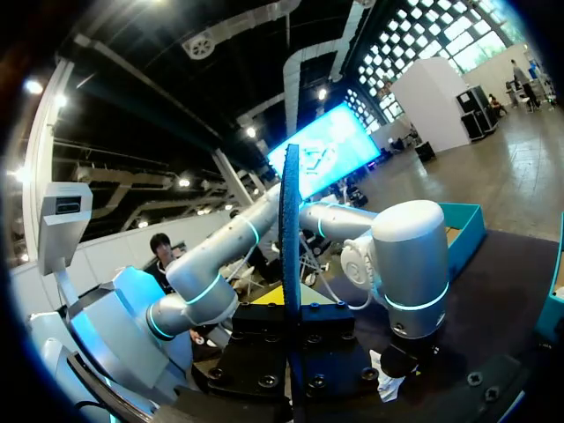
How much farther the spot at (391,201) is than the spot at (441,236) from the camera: 3.54 m.
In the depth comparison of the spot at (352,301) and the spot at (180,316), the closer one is the spot at (180,316).
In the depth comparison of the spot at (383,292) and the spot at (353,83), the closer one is the spot at (383,292).
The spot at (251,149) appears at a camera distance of 6.98 m.
